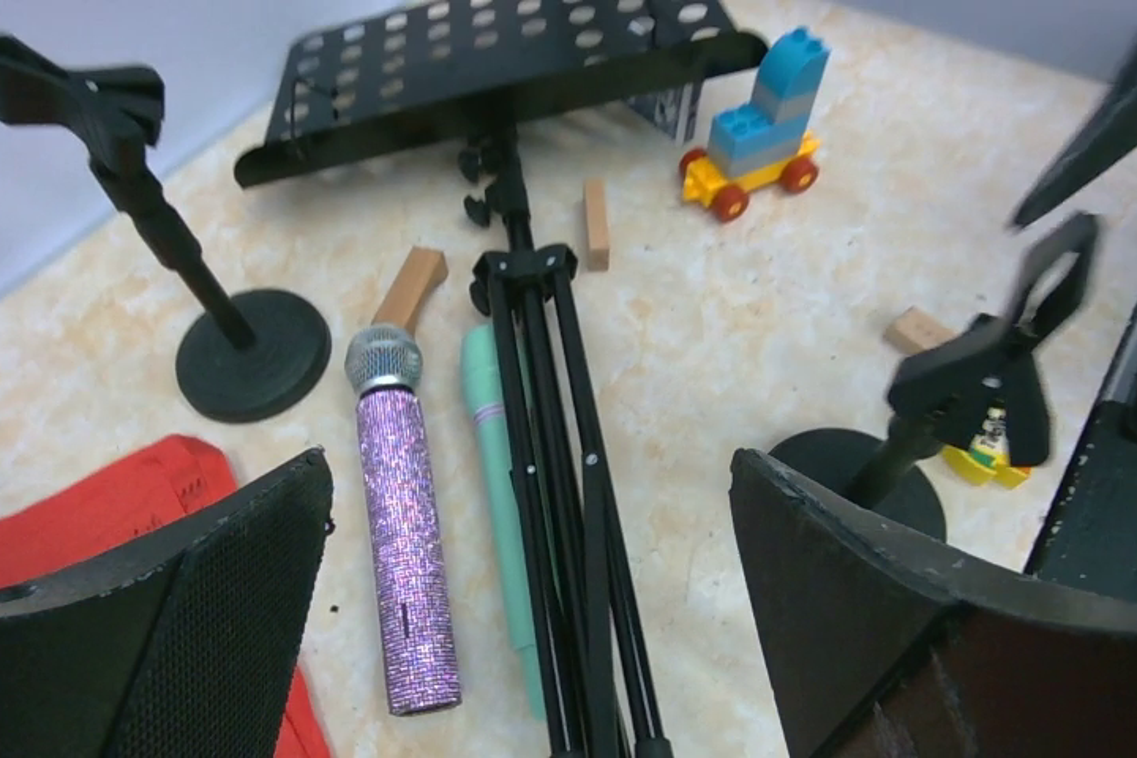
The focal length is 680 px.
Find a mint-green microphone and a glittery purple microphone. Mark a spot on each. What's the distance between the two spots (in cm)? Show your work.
Mint-green microphone: at (479, 363), depth ≈ 42.7 cm
Glittery purple microphone: at (382, 363), depth ≈ 43.0 cm
Offset across the image ≈ 6.1 cm
Depth offset = 43.0 − 42.7 = 0.3 cm
Straight-line distance = √(offset across the image² + depth offset²) = √(6.1² + 0.3²) = 6.1 cm
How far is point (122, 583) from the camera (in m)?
0.077
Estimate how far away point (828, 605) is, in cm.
10.0
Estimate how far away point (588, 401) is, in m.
0.385
